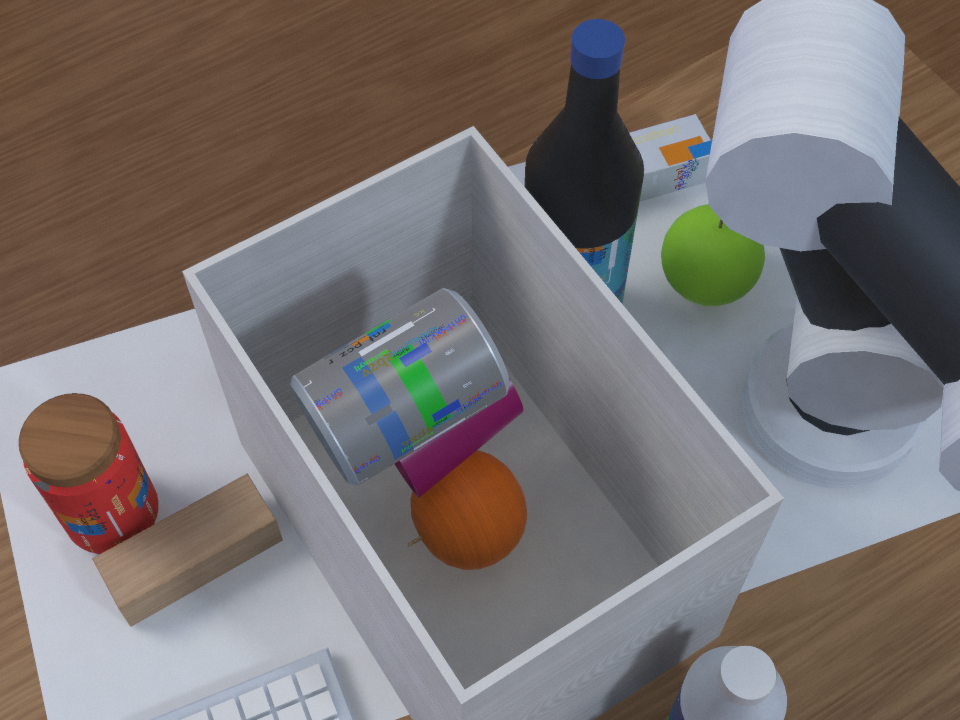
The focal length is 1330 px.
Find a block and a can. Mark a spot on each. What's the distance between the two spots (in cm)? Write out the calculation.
Block: pixel (188, 549), depth ≈ 88.0 cm
Can: pixel (401, 385), depth ≈ 74.4 cm
Offset across the image ≈ 18.5 cm
Depth offset = 88.0 - 74.4 = 13.6 cm
Distance = sqrt(offset across the image^2 + depth offset^2) = sqrt(18.5^2 + 13.6^2) = 23.0 cm
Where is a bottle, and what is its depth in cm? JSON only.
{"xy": [731, 687], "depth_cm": 72.3}
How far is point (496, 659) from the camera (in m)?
0.875
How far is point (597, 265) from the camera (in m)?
0.882
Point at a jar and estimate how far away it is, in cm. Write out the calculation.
Location: (87, 471)
Edge pixels: (41, 495), (132, 445)
Span in pixels = sqrt((132 - 41)^2 + (495 - 445)^2) = 104 px
Physical span ≈ 6.3 cm
Distance = focal length * physical span / span in pixels = 1330 * 6.3 / 104 = 80.6 cm
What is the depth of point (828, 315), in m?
0.810
